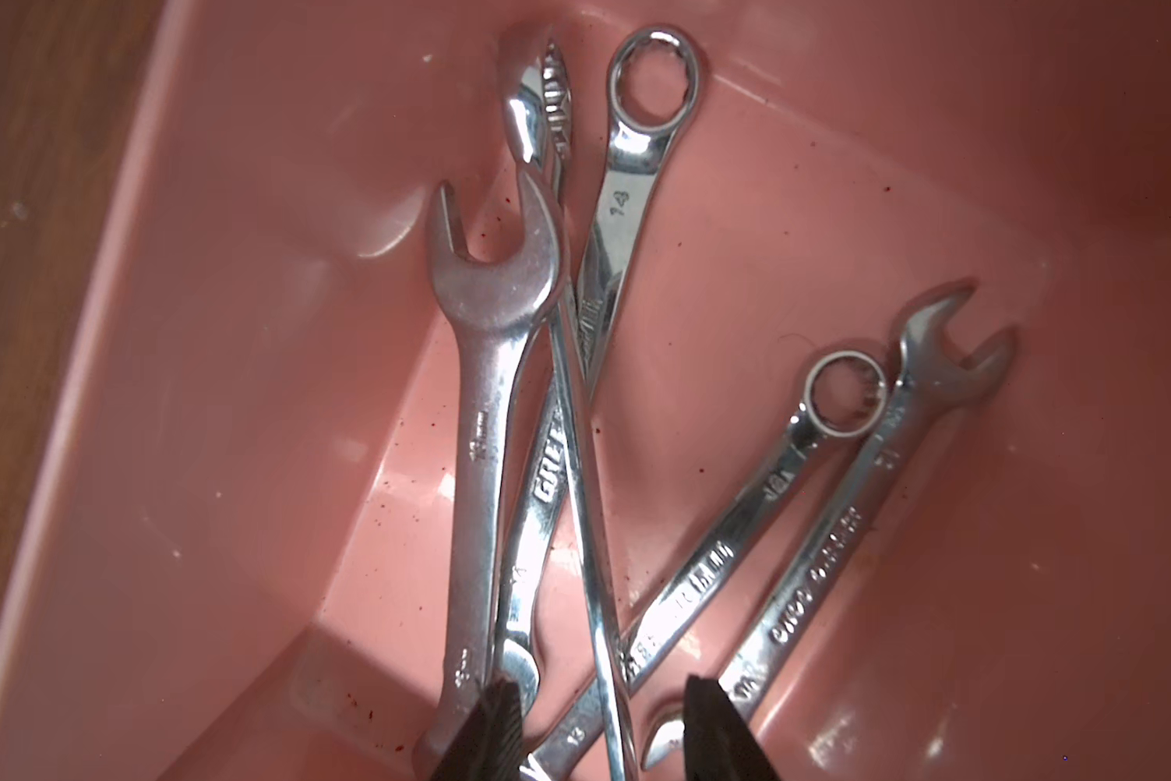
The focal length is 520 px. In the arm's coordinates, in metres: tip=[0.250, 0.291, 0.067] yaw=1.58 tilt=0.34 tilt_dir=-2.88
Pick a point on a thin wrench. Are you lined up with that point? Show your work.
Thin wrench: at (588, 523)
Where the gripper would land: (633, 585)
Gap right in the picture ≈ -0.012 m
Gap up in the picture ≈ 0.019 m
Picture right, in the arm's axes = (cos(yaw), sin(yaw)) = (cos(1.58), sin(1.58)) = (-0.009, 1.000)
Picture up, in the arm's axes = (-sin(yaw), cos(yaw)) = (-1.000, -0.009)
Move = gap right * picture right + gap up * picture up = -0.012 * (-0.009, 1.000) + 0.019 * (-1.000, -0.009) = (-0.019, -0.012) m
Goal = tip + move = (0.250, 0.291) + (-0.019, -0.012) = (0.231, 0.279) m
Length of the move = sqrt((-0.019)^2 + (-0.012)^2) = 0.022 m
Lined up (within 0.02 m)? 0.022 >= 0.02, so no
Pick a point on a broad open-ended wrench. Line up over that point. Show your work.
Broad open-ended wrench: at (481, 443)
Where the gripper would land: (633, 585)
Gap right in the picture ≈ -0.038 m
Gap up in the picture ≈ 0.040 m
Picture right, in the arm's axes = (cos(yaw), sin(yaw)) = (cos(1.58), sin(1.58)) = (-0.009, 1.000)
Picture up, in the arm's axes = (-sin(yaw), cos(yaw)) = (-1.000, -0.009)
Move = gap right * picture right + gap up * picture up = -0.038 * (-0.009, 1.000) + 0.040 * (-1.000, -0.009) = (-0.040, -0.038) m
Goal = tip + move = (0.250, 0.291) + (-0.040, -0.038) = (0.210, 0.253) m
Length of the move = sqrt((-0.040)^2 + (-0.038)^2) = 0.055 m
Already lined up (within 0.02 m)? 0.055 >= 0.02, so no
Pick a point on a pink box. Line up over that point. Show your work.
Pink box: at (166, 443)
Where the gripper would land: (633, 585)
Gap right in the picture ≈ -0.073 m
Gap up in the picture ≈ 0.048 m
Picture right, in the arm's axes = (cos(yaw), sin(yaw)) = (cos(1.58), sin(1.58)) = (-0.009, 1.000)
Picture up, in the arm's axes = (-sin(yaw), cos(yaw)) = (-1.000, -0.009)
Move = gap right * picture right + gap up * picture up = -0.073 * (-0.009, 1.000) + 0.048 * (-1.000, -0.009) = (-0.047, -0.073) m
Goal = tip + move = (0.250, 0.291) + (-0.047, -0.073) = (0.203, 0.218) m
Length of the move = sqrt((-0.047)^2 + (-0.073)^2) = 0.087 m
Already lined up (within 0.02 m)? 0.087 >= 0.02, so no
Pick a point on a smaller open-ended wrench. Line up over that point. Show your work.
Smaller open-ended wrench: at (839, 539)
Where the gripper would land: (633, 585)
Gap right in the picture ≈ 0.054 m
Gap up in the picture ≈ 0.017 m
Picture right, in the arm's axes = (cos(yaw), sin(yaw)) = (cos(1.58), sin(1.58)) = (-0.009, 1.000)
Picture up, in the arm's axes = (-sin(yaw), cos(yaw)) = (-1.000, -0.009)
Move = gap right * picture right + gap up * picture up = 0.054 * (-0.009, 1.000) + 0.017 * (-1.000, -0.009) = (-0.017, 0.054) m
Goal = tip + move = (0.250, 0.291) + (-0.017, 0.054) = (0.233, 0.345) m
Length of the move = sqrt((-0.017)^2 + 0.054^2) = 0.057 m
Already lined up (within 0.02 m)? 0.057 >= 0.02, so no
